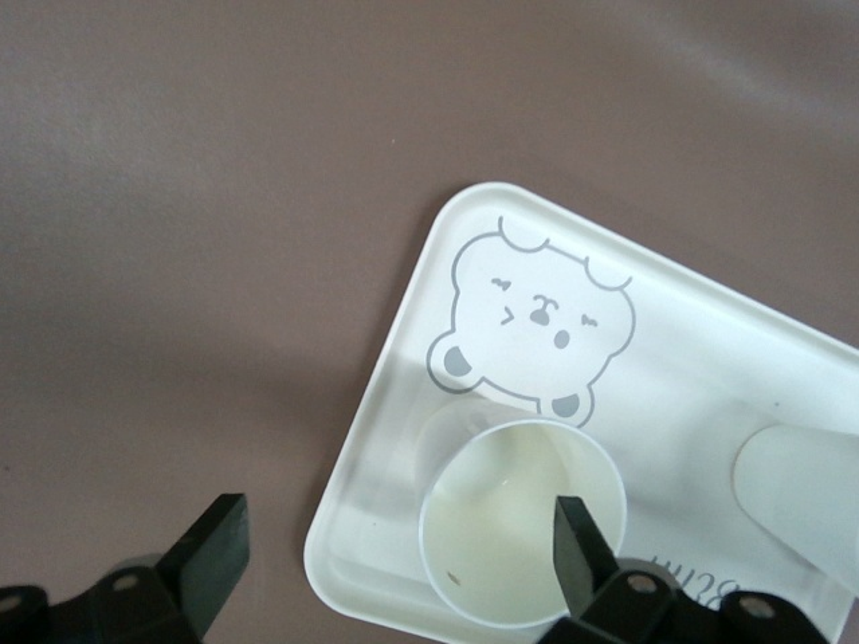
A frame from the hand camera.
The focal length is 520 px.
Image-space vertical direction needed to move the tray at (534, 309) onto the cup: up or down?
down

Is the tray at (534, 309) left of the robot's gripper in this frame?
No.

For the gripper to distance itself from the cup, does it need to move left or right?
left

With a forward move of 8 inches, do the fingertips end up short of where they'd be level with the tray at (534, 309)?
No.

Say the robot moves its gripper 5 inches forward in the direction it's pointing. Would the fingertips end up short of where they'd be level with the cup?
No.

